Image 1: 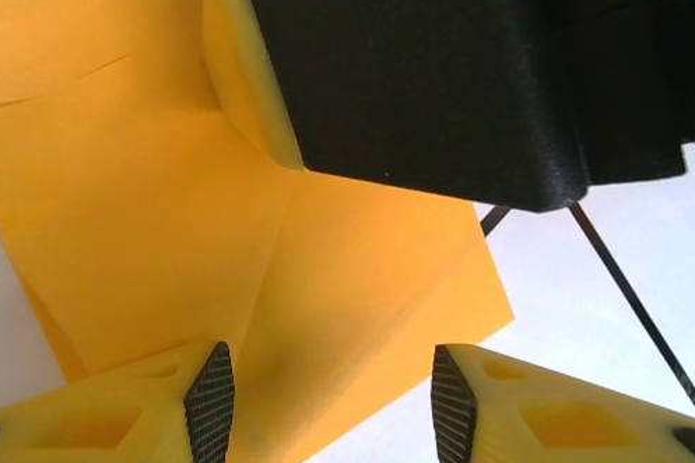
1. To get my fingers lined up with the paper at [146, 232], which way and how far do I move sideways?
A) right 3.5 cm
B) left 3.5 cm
B
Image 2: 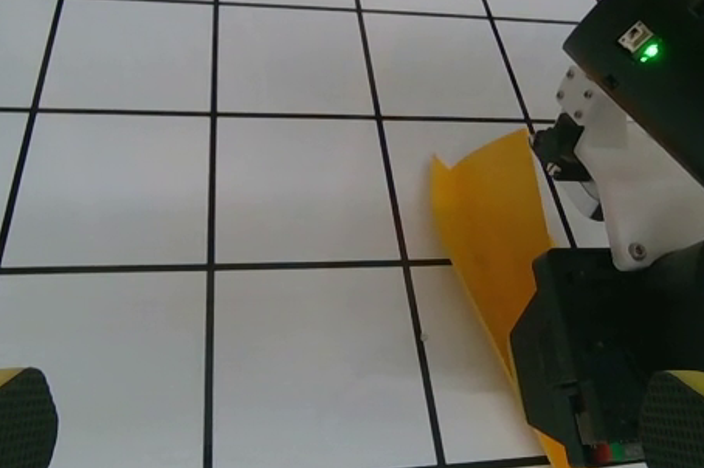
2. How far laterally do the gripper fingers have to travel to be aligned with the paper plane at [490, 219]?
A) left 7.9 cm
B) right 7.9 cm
B
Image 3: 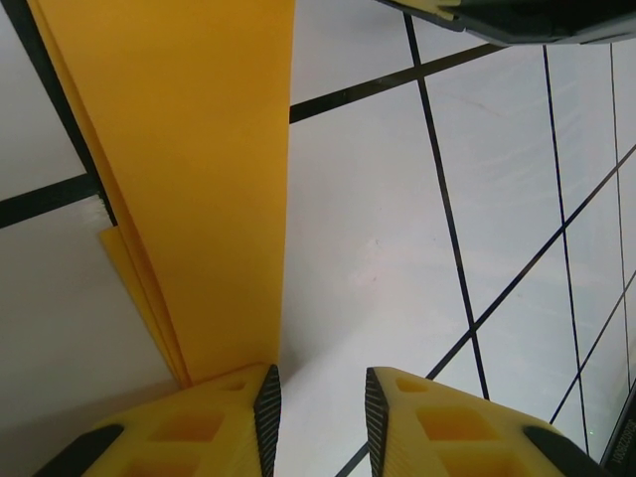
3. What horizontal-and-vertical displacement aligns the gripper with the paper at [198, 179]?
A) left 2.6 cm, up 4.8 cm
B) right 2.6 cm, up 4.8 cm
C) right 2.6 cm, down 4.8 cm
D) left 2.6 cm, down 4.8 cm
A
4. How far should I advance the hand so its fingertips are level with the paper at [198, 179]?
0.9 cm
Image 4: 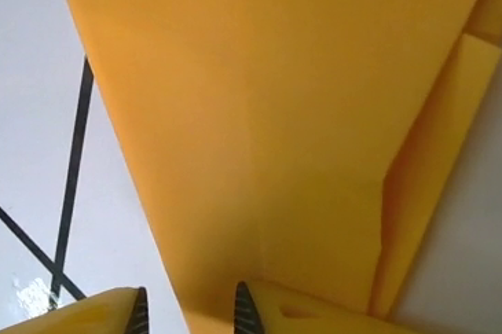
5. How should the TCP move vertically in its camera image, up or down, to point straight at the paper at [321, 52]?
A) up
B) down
A
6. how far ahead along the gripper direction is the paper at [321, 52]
0.6 cm
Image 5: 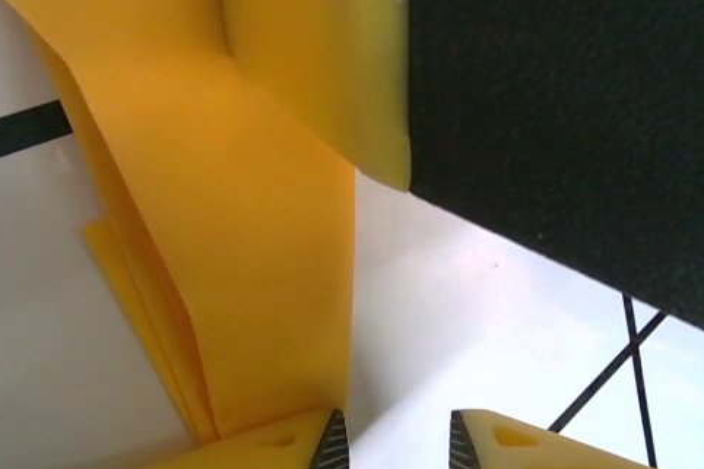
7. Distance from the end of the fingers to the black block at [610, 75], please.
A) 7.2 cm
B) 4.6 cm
A
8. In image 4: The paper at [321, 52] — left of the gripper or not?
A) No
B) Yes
A
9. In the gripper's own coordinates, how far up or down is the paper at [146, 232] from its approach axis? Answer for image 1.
Up 1.5 cm
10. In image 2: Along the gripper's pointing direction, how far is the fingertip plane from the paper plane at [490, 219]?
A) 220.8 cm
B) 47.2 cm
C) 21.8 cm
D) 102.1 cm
C
